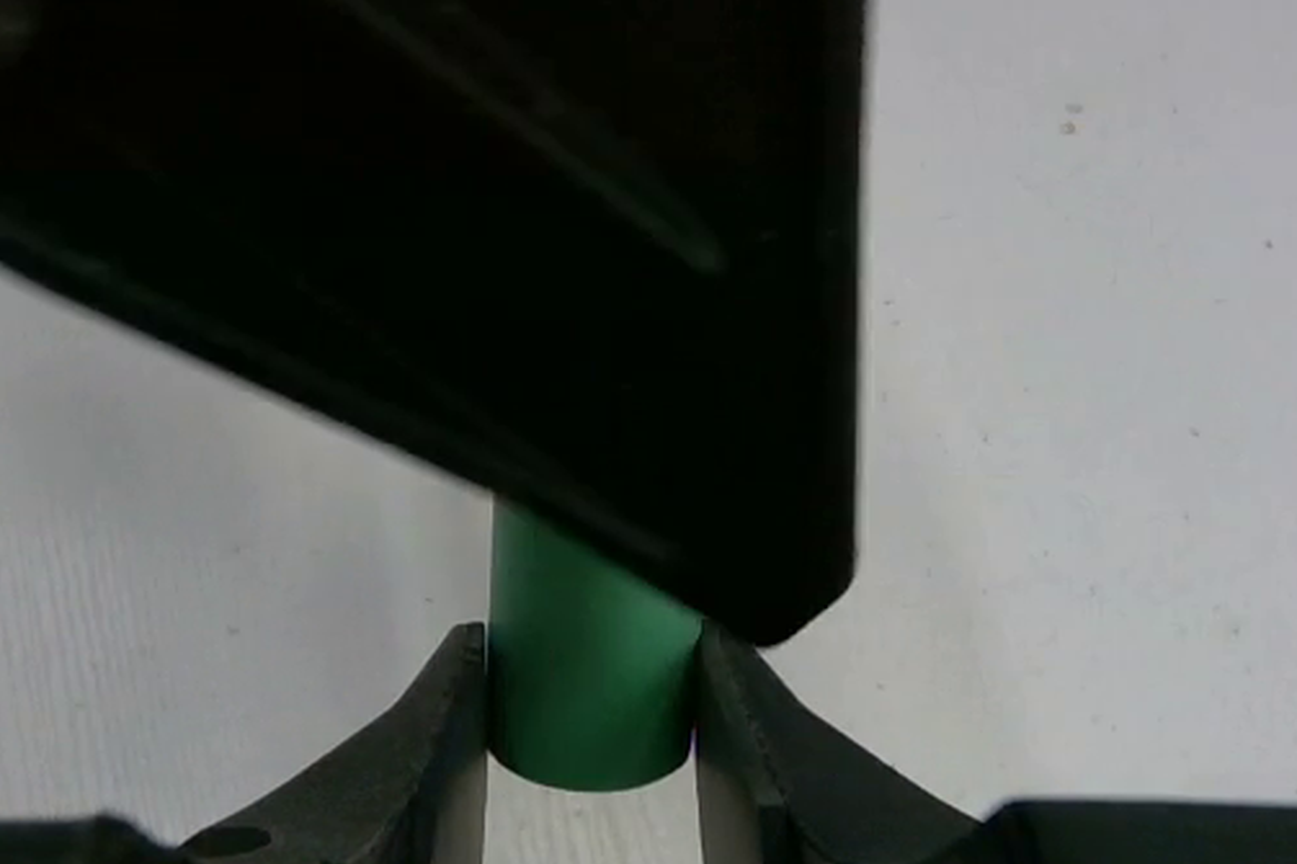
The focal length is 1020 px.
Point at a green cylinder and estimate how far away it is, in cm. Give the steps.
Location: (586, 633)
Endpoints: (487, 644), (696, 655)
Apparent span = √((696 - 487)² + (655 - 644)²) = 209 px
Real span ≈ 2.7 cm
Depth = focal length × real span / apparent span = 1020 × 2.7 / 209 = 13.2 cm
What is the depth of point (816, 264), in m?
0.08
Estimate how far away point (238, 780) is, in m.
0.27
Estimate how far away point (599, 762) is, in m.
0.13
